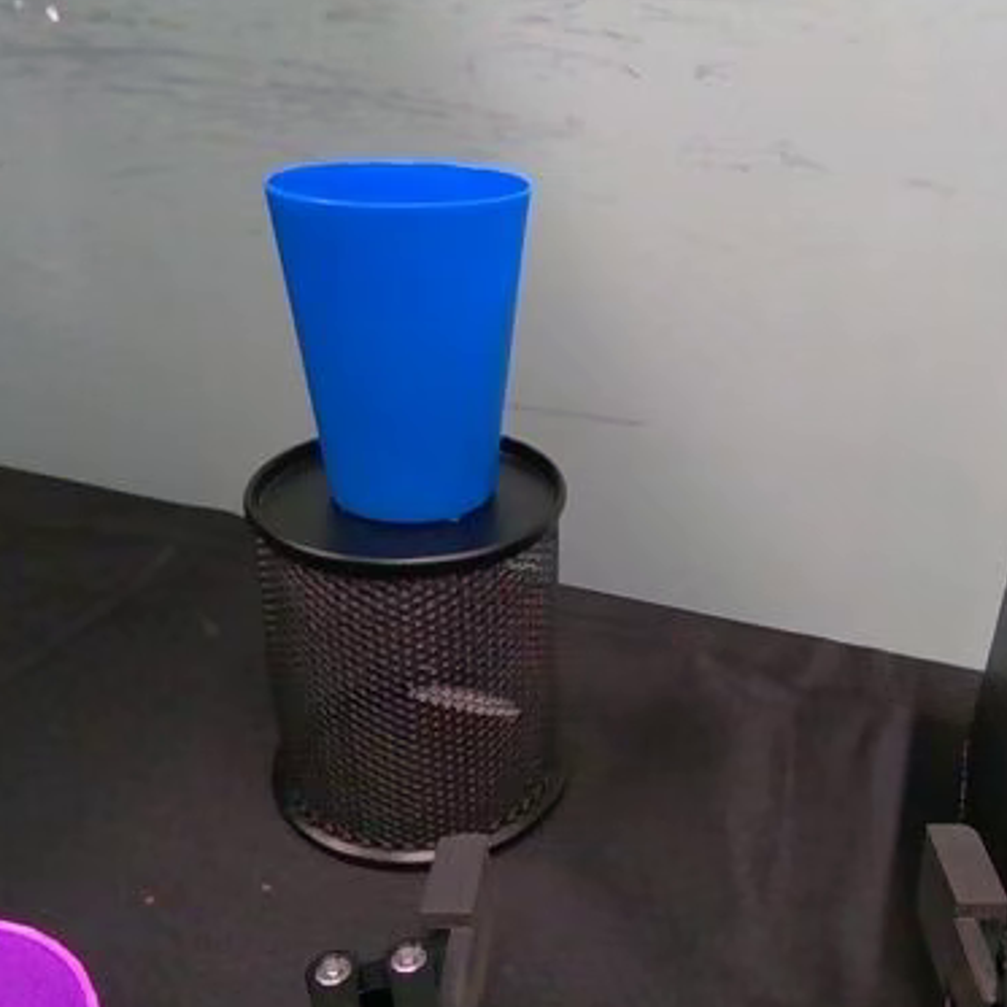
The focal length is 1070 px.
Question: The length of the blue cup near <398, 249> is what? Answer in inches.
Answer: 3.8

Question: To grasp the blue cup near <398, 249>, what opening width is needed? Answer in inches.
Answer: 2.0

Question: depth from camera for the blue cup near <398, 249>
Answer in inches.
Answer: 9.1

